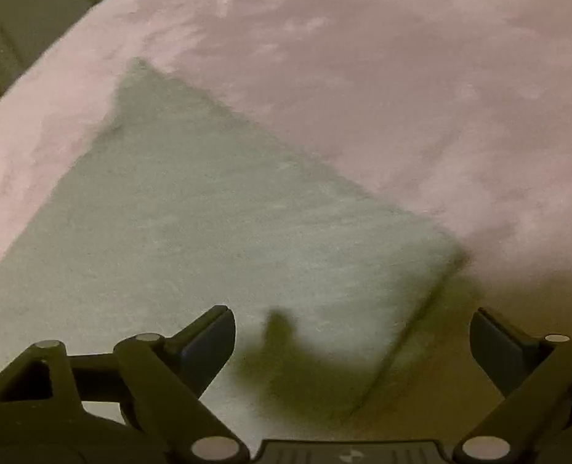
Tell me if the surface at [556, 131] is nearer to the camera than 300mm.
yes

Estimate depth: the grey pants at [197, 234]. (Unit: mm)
about 229mm

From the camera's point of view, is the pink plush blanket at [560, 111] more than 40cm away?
no

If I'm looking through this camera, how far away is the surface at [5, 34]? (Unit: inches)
about 36.8in

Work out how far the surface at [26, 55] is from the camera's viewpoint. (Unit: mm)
about 1004mm

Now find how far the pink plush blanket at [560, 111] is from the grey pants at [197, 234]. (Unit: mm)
about 192mm

